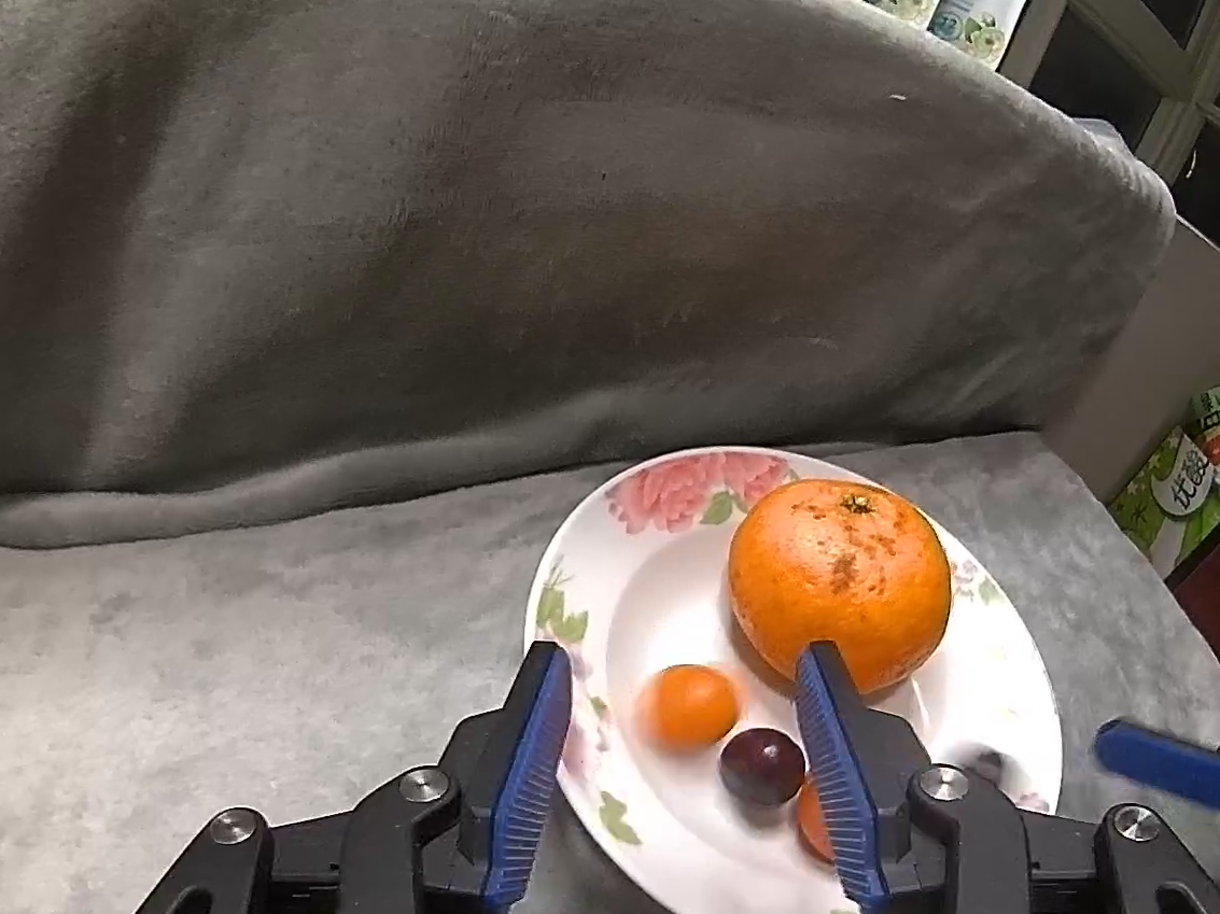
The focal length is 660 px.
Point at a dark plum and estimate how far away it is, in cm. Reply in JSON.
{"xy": [759, 761], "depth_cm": 16.6}
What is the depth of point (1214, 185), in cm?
125.8
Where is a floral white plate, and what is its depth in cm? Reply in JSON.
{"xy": [633, 572], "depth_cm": 20.6}
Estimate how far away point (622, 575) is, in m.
0.201
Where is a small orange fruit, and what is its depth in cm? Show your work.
Position in the image: (693, 703)
Endpoints: (645, 707), (738, 707)
Size in pixels = 738 − 645 = 93 px
True size ≈ 2.6 cm
Distance from the camera = focal length × true size / size in pixels = 660 × 2.6 / 93 = 18.5 cm
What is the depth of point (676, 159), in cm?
18.0
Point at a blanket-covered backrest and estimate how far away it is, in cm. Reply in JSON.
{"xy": [251, 183], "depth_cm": 12.9}
